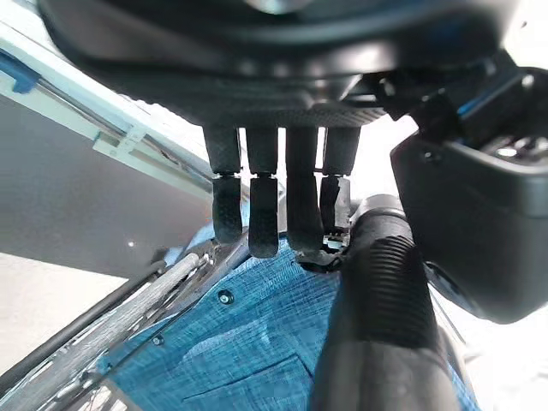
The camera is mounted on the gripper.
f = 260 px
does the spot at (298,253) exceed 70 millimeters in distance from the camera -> Yes.
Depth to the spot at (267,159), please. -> 117 millimeters.
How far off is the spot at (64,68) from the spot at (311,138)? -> 363 millimeters.
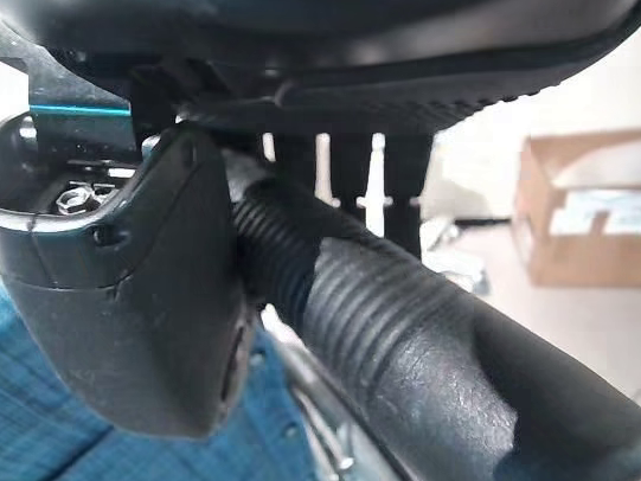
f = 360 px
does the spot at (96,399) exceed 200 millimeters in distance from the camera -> No.
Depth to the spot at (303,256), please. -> 78 millimeters.
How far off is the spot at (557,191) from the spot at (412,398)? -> 854 millimeters.
